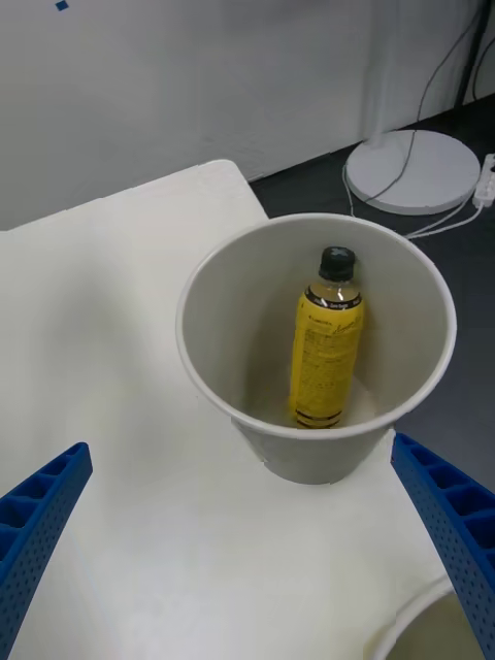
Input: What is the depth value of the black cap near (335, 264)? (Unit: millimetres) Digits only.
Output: 357
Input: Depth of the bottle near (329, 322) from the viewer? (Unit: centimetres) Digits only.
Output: 37.1
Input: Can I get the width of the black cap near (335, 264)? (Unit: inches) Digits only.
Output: 1.1
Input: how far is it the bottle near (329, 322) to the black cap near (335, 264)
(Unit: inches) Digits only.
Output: 2.1
